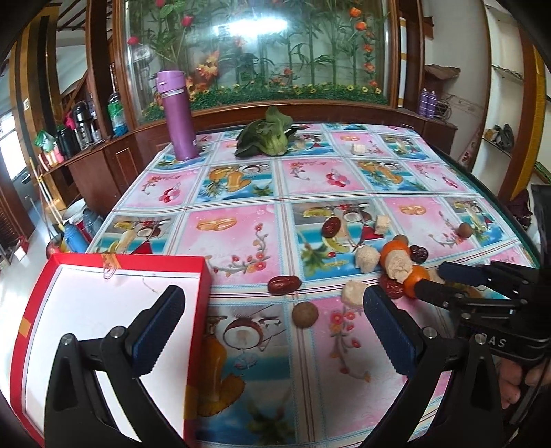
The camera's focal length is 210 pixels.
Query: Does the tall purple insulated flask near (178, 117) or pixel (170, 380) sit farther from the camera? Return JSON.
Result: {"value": "tall purple insulated flask near (178, 117)"}
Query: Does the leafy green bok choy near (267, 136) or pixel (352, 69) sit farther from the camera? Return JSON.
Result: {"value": "pixel (352, 69)"}
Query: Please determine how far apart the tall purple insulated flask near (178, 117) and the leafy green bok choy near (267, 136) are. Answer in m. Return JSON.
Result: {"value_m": 0.211}
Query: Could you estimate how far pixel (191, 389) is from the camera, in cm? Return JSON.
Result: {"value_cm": 10.3}
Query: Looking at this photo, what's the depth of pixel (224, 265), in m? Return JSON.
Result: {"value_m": 0.223}
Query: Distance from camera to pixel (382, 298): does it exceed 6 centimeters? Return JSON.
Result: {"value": true}
